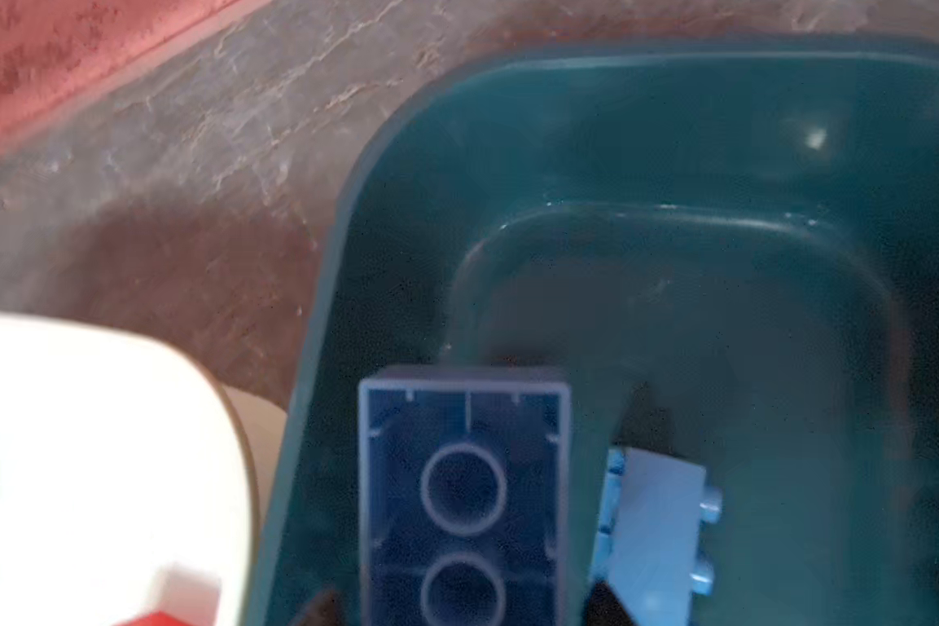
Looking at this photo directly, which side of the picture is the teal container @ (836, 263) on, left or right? right
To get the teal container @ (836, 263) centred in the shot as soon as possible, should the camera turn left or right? right
